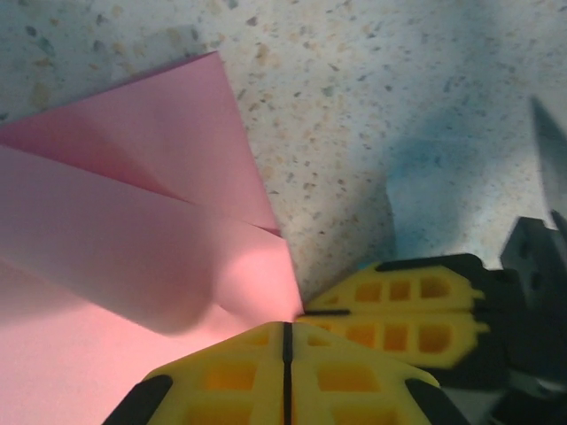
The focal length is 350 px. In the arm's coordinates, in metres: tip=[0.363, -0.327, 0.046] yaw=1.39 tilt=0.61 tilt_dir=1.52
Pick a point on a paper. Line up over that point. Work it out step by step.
Paper: pixel (134, 231)
Going straight down, the gripper lands at: (239, 286)
Offset right in the picture ≈ -0.029 m
Offset up in the picture ≈ 0.028 m
Picture right, in the arm's axes = (cos(yaw), sin(yaw)) = (cos(1.39), sin(1.39)) = (0.180, 0.984)
Picture up, in the arm's axes = (-sin(yaw), cos(yaw)) = (-0.984, 0.180)
Move = offset right × picture right + offset up × picture up = -0.029 × (0.180, 0.984) + 0.028 × (-0.984, 0.180) = (-0.033, -0.023) m
Target = tip + move = (0.363, -0.327) + (-0.033, -0.023) = (0.330, -0.350) m
Length of the move = √((-0.033)² + (-0.023)²) = 0.040 m
Already lined up (within 0.02 m)? 0.040 ≥ 0.02, so no
